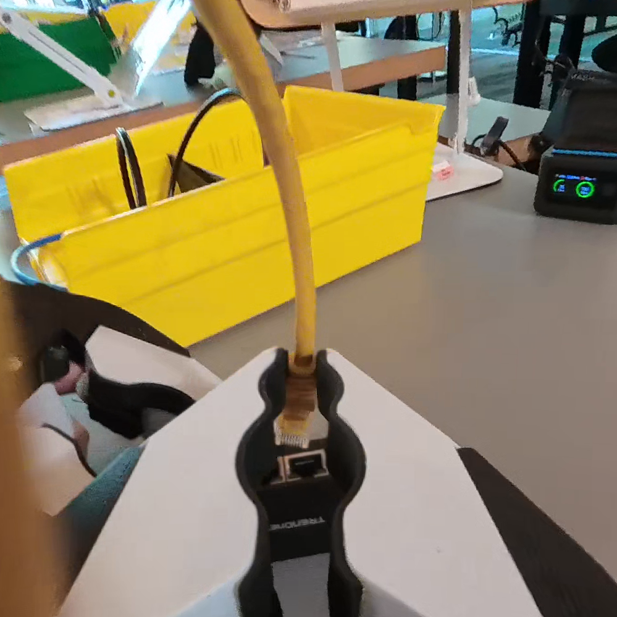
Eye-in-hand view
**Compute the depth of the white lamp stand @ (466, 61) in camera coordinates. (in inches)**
21.3 in

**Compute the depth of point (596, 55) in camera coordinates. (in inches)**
92.8 in

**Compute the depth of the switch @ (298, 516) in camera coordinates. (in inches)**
7.4 in

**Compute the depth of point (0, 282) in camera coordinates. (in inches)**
8.0 in

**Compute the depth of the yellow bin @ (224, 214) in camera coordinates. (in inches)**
12.6 in

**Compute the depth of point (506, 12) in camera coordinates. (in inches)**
194.2 in

